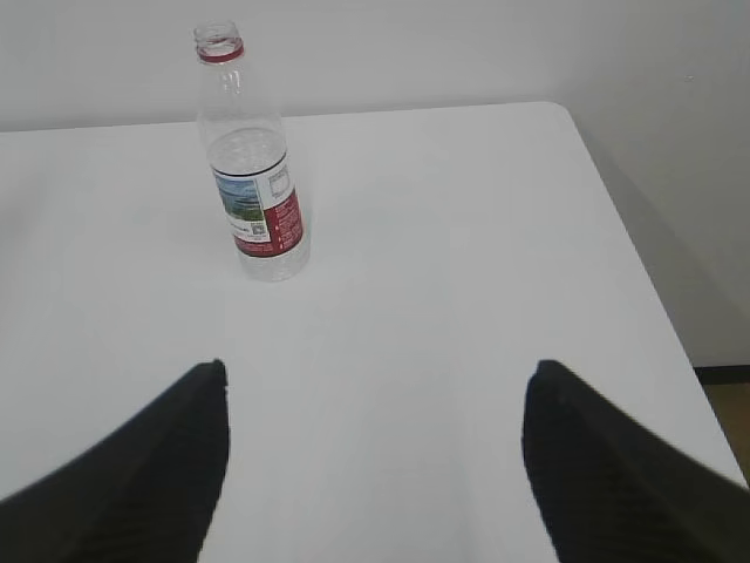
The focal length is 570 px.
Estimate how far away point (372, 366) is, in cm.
44.4
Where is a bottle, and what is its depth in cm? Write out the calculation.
Position in the image: (240, 126)
Opposite edges: (211, 22), (284, 278)
Span in the image = sqrt((284 - 211)^2 + (278 - 22)^2) = 266 px
True span ≈ 20.9 cm
Distance from the camera = focal length * true span / span in the image = 570 * 20.9 / 266 = 44.8 cm
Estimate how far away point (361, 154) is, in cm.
62.7
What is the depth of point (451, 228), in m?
0.55
